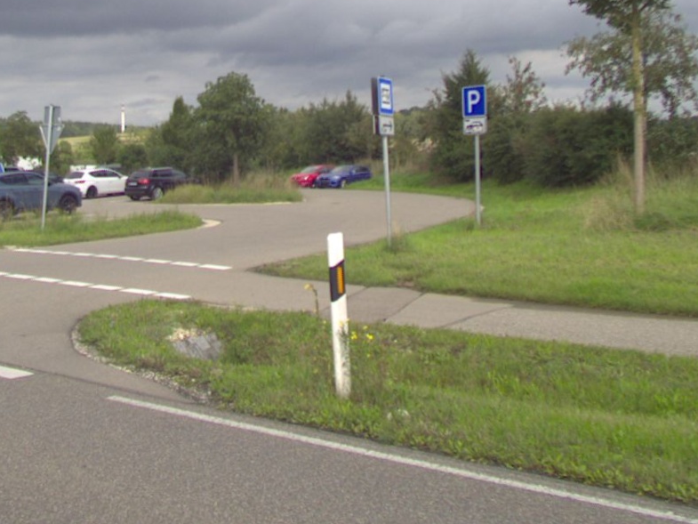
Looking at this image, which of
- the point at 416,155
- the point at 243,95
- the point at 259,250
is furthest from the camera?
the point at 416,155

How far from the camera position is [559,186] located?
1215 inches

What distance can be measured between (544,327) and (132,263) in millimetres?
8332

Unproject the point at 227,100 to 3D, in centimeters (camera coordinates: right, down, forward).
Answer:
(-530, -679, 3800)

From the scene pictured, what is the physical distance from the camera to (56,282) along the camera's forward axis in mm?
13304

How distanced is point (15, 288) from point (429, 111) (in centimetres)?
3752

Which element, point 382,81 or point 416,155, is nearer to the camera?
point 382,81

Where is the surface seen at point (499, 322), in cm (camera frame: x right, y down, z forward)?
(159, 62, 1031)

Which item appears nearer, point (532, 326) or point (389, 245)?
point (532, 326)

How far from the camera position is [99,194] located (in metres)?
41.9

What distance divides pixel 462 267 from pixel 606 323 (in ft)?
10.9

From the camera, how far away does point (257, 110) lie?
37.2m

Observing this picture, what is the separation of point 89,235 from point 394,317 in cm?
1305

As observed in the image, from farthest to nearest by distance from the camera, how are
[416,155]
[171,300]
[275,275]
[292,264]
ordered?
[416,155]
[292,264]
[275,275]
[171,300]

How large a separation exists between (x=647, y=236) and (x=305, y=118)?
59.4 metres

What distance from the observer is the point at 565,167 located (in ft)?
98.2

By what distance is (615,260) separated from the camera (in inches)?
521

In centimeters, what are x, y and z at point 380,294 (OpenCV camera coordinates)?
(38, 41, 1234)

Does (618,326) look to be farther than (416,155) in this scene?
No

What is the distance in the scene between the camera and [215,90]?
43035 mm

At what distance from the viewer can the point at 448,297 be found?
40.1ft

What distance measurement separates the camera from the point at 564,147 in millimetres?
29846

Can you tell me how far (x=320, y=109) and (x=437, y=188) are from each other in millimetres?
30035
